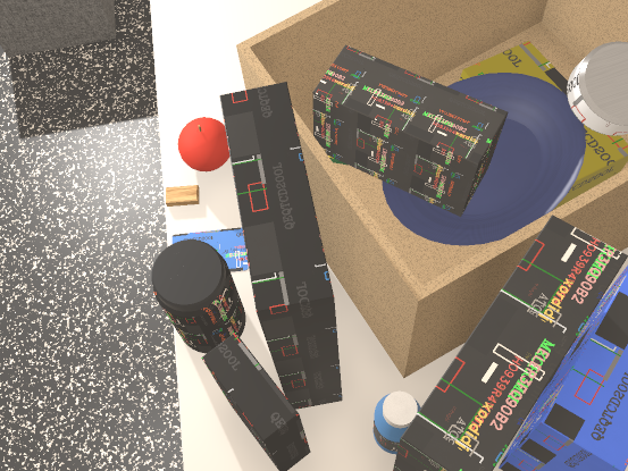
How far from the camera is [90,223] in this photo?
1782 millimetres

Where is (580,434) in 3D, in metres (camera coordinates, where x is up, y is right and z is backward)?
(-0.144, 0.192, -0.581)

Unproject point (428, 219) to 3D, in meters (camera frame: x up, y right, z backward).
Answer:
(0.016, 0.117, -0.816)

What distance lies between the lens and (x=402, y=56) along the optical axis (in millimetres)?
882

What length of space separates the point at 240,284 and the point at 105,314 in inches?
35.76

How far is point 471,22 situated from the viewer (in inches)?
35.58

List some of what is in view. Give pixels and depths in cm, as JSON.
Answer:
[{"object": "box", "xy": [501, 371], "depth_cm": 51.6}, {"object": "bottle", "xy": [393, 419], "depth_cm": 68.9}, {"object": "jar", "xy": [198, 294], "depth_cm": 70.8}, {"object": "can", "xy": [617, 89], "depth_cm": 75.6}]

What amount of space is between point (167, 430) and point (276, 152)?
110.7cm

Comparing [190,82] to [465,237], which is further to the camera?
[190,82]

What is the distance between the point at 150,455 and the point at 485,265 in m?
1.108

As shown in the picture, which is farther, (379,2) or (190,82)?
(190,82)

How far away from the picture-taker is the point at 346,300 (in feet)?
2.778

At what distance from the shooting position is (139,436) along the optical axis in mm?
1560

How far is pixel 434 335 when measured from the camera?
0.725 m

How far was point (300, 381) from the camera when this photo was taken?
0.709 m

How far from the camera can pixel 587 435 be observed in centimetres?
58.0

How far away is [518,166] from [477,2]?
199 millimetres
